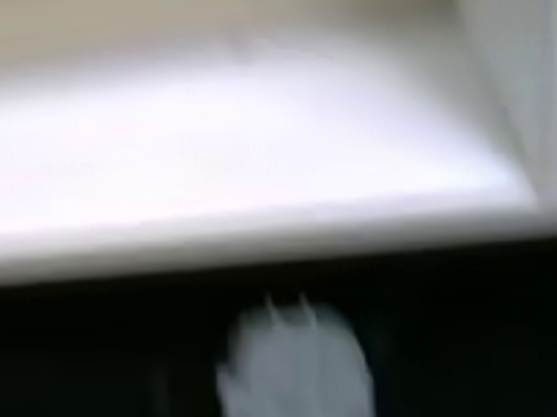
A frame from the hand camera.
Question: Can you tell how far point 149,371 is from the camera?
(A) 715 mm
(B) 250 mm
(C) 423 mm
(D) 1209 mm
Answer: C

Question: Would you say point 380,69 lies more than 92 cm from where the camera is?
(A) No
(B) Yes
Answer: A

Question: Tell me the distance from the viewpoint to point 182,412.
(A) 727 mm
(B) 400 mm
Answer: B

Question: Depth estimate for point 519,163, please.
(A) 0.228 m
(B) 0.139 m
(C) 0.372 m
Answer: C

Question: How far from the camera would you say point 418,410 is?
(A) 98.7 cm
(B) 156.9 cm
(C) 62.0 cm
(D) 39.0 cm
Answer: D

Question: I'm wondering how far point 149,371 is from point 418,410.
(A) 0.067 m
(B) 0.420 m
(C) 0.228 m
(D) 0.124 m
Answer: D

